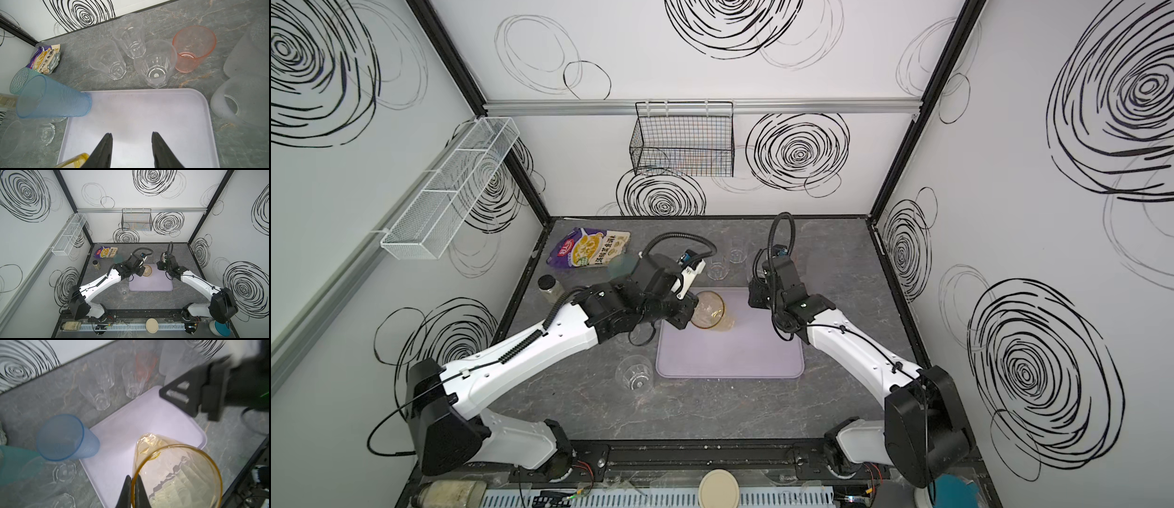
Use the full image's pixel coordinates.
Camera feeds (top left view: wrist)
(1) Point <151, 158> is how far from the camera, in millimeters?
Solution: That's 209 mm.
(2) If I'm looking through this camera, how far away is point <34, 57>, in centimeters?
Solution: Roughly 50.9 cm from the viewpoint.
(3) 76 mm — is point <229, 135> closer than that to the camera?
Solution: no
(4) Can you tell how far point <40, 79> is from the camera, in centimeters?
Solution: Estimated at 20.1 cm.
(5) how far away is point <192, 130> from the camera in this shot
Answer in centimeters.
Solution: About 20.0 cm.
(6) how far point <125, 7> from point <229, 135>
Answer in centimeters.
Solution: They're about 50.5 cm apart.
